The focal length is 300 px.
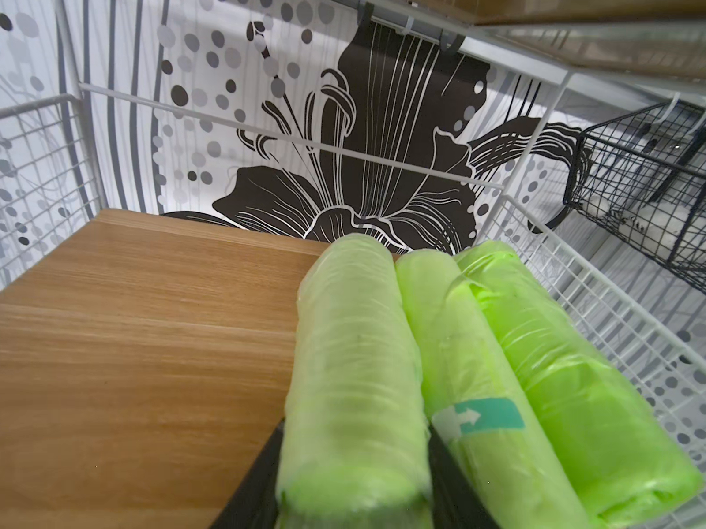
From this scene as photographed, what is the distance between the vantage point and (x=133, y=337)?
0.466 ft

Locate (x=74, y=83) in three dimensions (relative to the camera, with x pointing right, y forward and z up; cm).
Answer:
(-24.5, 26.1, 14.8)

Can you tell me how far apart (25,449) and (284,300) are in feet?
0.375

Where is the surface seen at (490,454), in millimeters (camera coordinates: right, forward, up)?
(41, 87, -52)

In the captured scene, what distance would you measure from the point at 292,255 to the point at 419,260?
10.1cm

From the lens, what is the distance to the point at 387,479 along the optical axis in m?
0.063

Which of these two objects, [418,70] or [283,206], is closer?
[418,70]

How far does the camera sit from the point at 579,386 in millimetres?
117

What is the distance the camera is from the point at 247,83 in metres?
0.277

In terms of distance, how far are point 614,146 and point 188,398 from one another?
0.433m

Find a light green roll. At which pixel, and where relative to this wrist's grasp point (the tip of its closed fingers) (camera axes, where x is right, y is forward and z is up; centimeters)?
(352, 366), offset (-0.1, -1.3, 2.4)

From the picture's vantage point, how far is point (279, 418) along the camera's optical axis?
0.130 m

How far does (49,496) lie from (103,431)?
0.020m

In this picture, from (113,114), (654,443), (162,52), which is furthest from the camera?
(113,114)

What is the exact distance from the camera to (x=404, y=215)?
0.381 meters

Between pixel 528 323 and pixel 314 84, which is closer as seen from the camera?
pixel 528 323

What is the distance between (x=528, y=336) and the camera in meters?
0.139

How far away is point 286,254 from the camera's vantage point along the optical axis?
0.220 meters
